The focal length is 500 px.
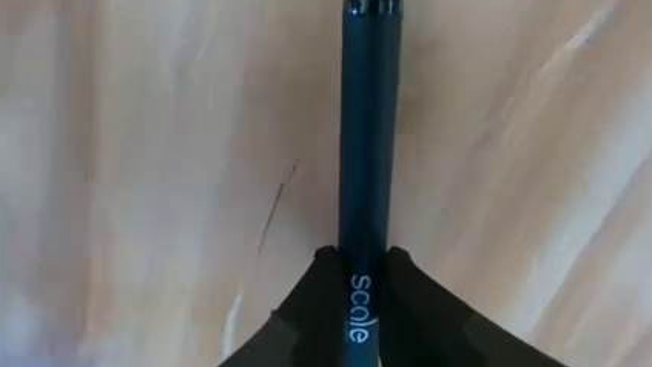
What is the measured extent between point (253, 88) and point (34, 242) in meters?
0.056

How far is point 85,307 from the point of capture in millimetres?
108

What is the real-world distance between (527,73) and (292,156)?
4.8cm

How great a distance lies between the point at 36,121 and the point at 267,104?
4.2 cm

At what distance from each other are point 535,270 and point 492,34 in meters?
0.056

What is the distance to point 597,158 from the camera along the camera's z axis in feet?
0.344

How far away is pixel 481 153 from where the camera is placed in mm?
102

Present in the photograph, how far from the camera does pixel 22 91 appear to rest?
87 mm

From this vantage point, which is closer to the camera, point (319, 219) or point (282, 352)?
point (282, 352)

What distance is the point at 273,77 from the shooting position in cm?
9.1

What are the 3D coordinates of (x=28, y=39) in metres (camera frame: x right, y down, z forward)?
(-0.051, -0.025, 0.084)

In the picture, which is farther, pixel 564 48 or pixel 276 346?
pixel 564 48

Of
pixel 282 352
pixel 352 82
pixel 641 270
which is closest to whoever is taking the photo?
pixel 282 352

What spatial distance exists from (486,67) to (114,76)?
0.068 metres

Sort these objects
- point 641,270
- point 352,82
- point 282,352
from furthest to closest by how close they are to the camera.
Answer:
1. point 641,270
2. point 352,82
3. point 282,352

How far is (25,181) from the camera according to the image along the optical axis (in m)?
0.094

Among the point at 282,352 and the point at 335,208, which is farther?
the point at 335,208

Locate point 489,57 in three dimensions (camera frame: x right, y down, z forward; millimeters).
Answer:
(30, -23, 94)

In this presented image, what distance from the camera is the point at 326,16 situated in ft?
0.286

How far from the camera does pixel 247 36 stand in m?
0.088

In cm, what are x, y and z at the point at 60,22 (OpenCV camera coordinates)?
(-4.5, -2.7, 8.3)

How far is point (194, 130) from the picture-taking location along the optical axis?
0.094 metres
